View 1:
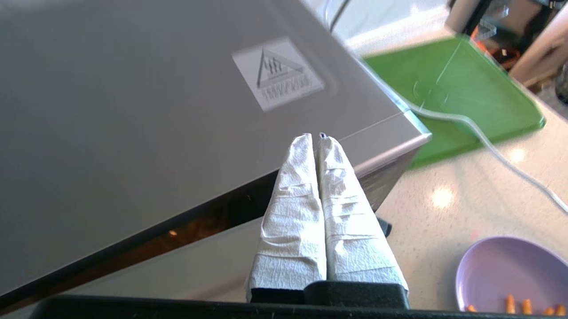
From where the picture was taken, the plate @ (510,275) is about 0.430 metres away.
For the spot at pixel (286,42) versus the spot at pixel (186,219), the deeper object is the spot at pixel (286,42).
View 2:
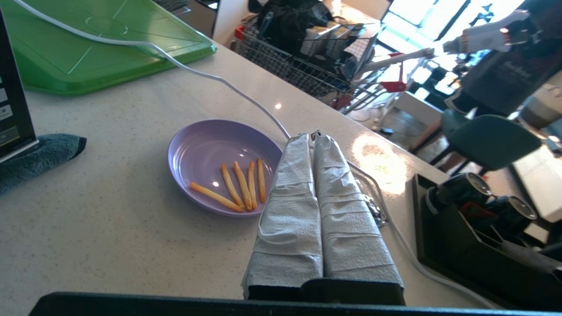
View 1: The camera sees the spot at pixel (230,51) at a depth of 0.263 metres.
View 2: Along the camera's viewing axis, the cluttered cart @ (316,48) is 1.148 metres out.
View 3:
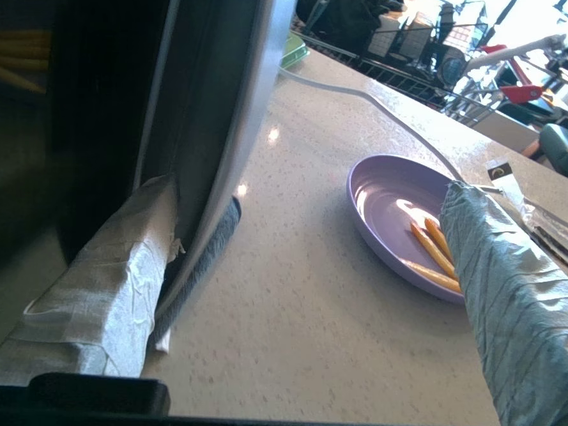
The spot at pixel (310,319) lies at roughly 0.296 metres from the camera.
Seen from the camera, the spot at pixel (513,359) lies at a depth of 0.090 metres.
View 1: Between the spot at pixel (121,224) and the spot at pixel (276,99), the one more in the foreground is the spot at pixel (121,224).
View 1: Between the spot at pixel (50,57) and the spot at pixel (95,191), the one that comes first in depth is the spot at pixel (95,191).
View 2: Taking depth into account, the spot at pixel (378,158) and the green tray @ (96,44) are 0.633 metres apart.
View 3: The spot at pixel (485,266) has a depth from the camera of 0.106 metres.
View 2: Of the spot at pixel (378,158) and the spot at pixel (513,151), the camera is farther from the spot at pixel (513,151).
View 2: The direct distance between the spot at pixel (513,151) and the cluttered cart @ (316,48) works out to 1.328 metres.
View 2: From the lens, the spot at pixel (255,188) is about 0.459 metres away.
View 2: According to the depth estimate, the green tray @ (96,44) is 0.519 metres from the camera.
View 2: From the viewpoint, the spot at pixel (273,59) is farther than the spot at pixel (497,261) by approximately 0.742 metres.
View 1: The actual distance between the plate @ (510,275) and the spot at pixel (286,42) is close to 0.476 metres.
